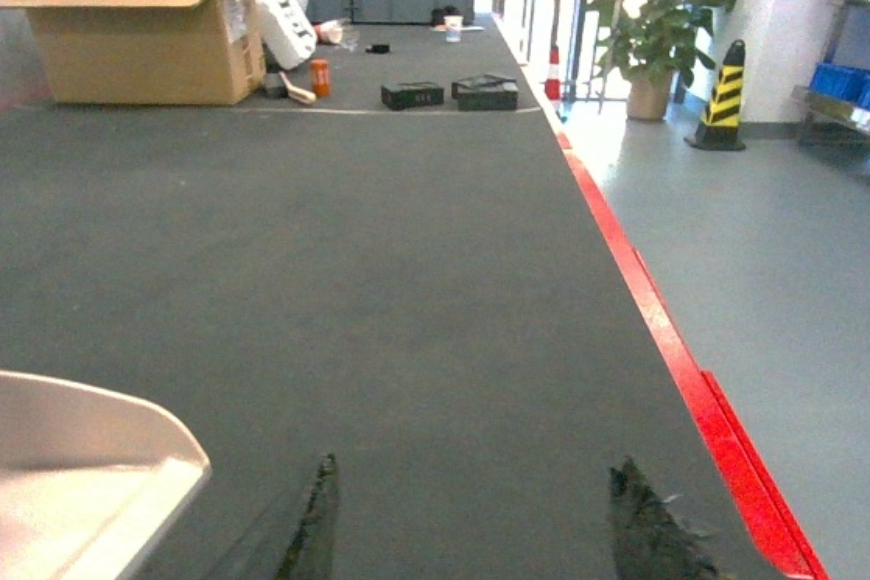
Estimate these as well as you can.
Operator: Compute the lateral displacement of the red strip located at (766,513) from the center of the fingertips.
A) 23.4 centimeters right
B) 23.4 centimeters left
Robot: A
Operator: Would a 50 centimeters advance of the TCP along its approach vector fall short of the red strip located at (766,513)?
A) No
B) Yes
Robot: A
Operator: Do the fingers need to come up or go down in the wrist cam's view to aim at the red strip located at (766,513)?
A) up
B) down
Robot: B
